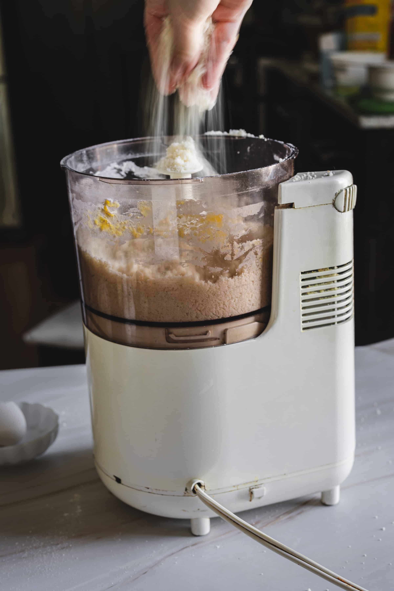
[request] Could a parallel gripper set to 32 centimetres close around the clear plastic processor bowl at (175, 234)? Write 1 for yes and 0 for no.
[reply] 1
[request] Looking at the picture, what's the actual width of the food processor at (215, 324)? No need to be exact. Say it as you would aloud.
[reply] twenty-three centimetres
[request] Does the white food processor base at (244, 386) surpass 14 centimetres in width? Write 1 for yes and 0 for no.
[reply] 1
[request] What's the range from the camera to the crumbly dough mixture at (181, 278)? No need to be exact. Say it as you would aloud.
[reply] seventy-eight centimetres
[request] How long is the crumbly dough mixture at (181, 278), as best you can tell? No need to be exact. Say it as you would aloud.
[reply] sixteen centimetres
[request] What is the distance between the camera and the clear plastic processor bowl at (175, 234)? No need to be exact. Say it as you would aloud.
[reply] seventy-eight centimetres
